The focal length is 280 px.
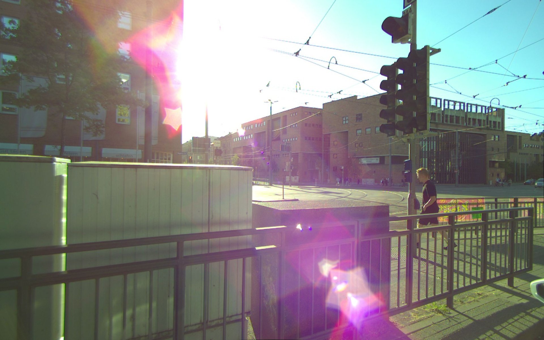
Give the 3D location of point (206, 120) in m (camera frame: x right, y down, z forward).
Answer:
(-7.85, -5.81, 32.48)

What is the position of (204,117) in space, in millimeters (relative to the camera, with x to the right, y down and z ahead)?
(-8028, -6121, 32432)

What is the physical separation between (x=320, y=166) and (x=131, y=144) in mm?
50997

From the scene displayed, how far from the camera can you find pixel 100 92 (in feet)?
39.6

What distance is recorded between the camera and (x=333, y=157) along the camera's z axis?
74336 millimetres

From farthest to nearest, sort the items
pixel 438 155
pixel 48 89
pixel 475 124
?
pixel 475 124 → pixel 438 155 → pixel 48 89

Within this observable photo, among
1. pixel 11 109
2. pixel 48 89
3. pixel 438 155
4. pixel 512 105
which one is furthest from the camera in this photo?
pixel 438 155

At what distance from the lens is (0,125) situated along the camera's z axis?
2124cm

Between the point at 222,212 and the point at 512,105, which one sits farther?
the point at 512,105

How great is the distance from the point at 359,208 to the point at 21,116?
2183 centimetres

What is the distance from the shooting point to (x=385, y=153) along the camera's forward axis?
6316 cm

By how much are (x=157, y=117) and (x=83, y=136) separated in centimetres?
768

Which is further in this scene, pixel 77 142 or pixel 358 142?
pixel 358 142

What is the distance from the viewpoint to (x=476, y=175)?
227 ft

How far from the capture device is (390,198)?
18.9 metres

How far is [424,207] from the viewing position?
19.2 feet

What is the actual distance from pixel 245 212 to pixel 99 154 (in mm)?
19278

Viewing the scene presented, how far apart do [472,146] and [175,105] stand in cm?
7062

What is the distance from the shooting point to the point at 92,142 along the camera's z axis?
24.1m

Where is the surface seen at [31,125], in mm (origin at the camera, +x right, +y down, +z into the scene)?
(-15978, -2935, 18361)

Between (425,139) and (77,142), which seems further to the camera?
(425,139)

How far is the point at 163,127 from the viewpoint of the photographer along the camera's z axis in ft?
88.1

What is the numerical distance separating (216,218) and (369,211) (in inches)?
258
